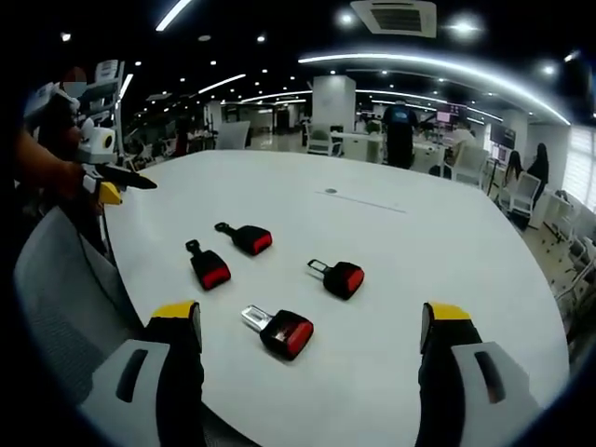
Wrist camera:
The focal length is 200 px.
more distant: the surface at column 440, row 256 or the surface at column 237, row 99 = the surface at column 237, row 99
the surface at column 337, row 371 depth (from camera) = 6.6 inches
depth at the surface at column 255, row 147 = 202.6 inches
the surface at column 277, row 260 compared to the surface at column 288, row 233, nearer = the surface at column 277, row 260
the surface at column 231, row 205 z distance from camera = 21.9 inches
d(the surface at column 440, row 256, the surface at column 277, row 260) = 12.9 inches
Euclidean distance the surface at column 255, row 147 to the surface at column 231, row 205 = 202.4 inches
